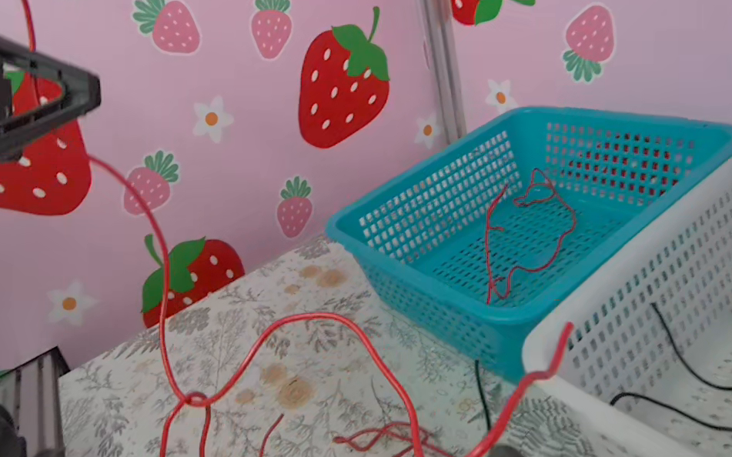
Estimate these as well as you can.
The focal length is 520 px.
A string stretched from the point at 702,339 to the point at 128,358 would measure 23.3 in.
Seen from the camera, the point at 680,408 lies at a depth of 17.3 in.
Looking through the camera, the point at 424,333 is about 22.4 in away.
Between the point at 380,198 and the point at 721,175, the one closer to the camera is the point at 721,175.
The point at 650,82 lies at roughly 26.2 in from the camera.
Along the camera's viewing axis, the point at 702,339 is 18.8 in out.
Measured point to point, the point at 680,408 and the point at 721,175 are 7.6 in apart.
